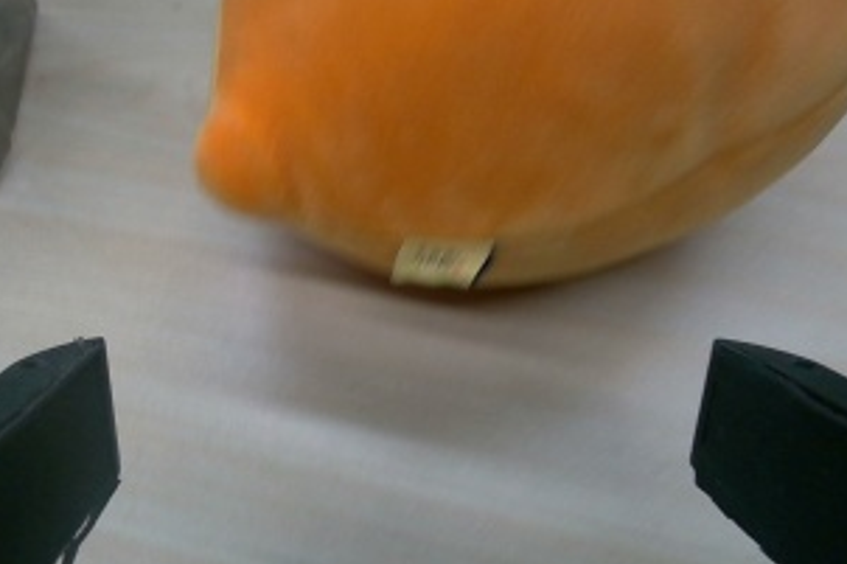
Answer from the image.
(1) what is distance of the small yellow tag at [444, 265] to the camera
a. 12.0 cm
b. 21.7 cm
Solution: a
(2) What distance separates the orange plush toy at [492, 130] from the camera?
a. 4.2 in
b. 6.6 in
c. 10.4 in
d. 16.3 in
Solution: a
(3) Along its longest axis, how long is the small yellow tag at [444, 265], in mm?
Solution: 18 mm
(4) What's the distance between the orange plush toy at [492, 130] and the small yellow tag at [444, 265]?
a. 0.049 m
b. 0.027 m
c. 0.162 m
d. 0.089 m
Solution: b
